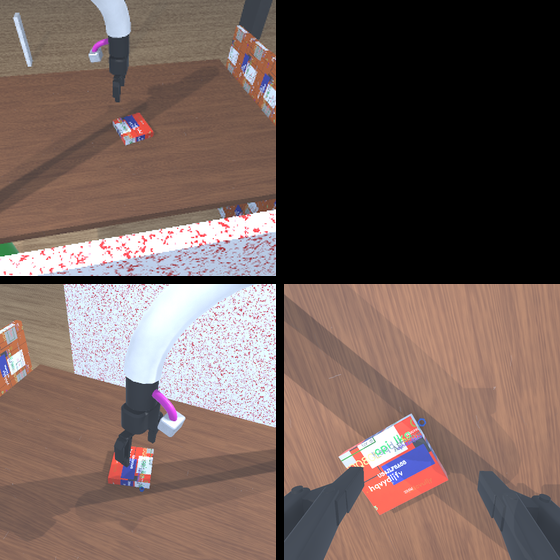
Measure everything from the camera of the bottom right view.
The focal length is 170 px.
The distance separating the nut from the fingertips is 11cm.
